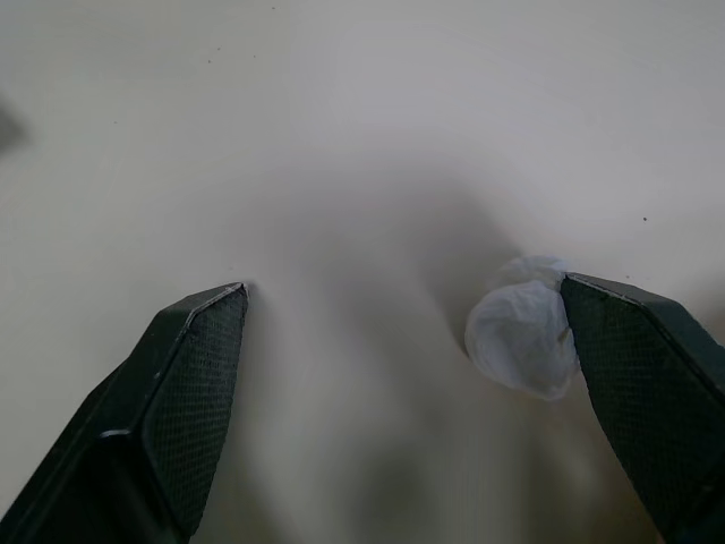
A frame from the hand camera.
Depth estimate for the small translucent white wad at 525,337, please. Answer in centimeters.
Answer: 10.0 centimeters
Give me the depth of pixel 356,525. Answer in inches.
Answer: 3.4 inches
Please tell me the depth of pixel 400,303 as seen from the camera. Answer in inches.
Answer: 4.2 inches
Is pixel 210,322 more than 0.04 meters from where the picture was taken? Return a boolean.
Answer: true
